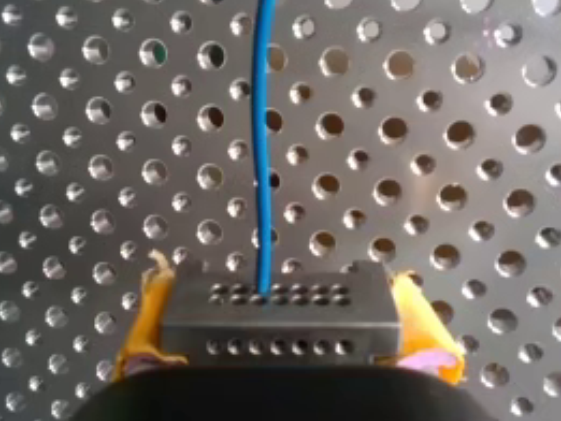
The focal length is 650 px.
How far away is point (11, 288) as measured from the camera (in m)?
0.248

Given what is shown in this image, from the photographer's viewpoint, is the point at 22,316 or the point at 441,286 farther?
the point at 22,316

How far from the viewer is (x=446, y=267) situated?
21.6 centimetres

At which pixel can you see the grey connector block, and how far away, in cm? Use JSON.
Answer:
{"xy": [280, 308], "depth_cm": 11.7}

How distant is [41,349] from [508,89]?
0.637ft

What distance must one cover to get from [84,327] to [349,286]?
154 mm

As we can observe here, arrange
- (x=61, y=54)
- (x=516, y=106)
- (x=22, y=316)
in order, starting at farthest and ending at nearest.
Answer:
(x=22, y=316) → (x=61, y=54) → (x=516, y=106)

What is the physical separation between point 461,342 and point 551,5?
11.1cm

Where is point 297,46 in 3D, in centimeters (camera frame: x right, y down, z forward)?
(0.5, -5.2, 20.4)

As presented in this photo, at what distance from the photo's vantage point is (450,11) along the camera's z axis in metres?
0.194

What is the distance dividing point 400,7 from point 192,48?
0.067 m

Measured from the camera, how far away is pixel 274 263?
0.739 feet

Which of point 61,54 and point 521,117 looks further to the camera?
point 61,54

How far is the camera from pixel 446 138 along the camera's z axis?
204mm

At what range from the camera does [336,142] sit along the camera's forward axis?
8.27 inches

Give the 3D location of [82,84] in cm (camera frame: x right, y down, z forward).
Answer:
(-6.8, -4.3, 22.1)

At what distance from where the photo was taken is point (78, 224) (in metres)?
0.235

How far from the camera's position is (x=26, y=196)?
0.236 m
